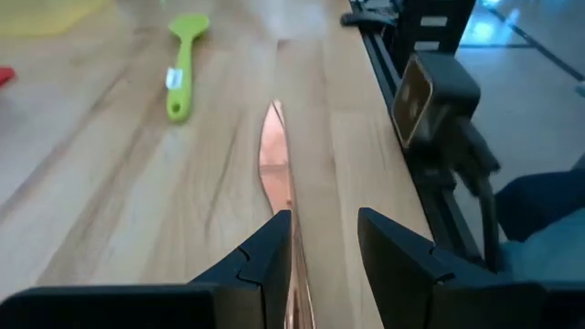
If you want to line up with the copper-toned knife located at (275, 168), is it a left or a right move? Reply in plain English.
It's left for the copper-toned knife located at (275, 168).
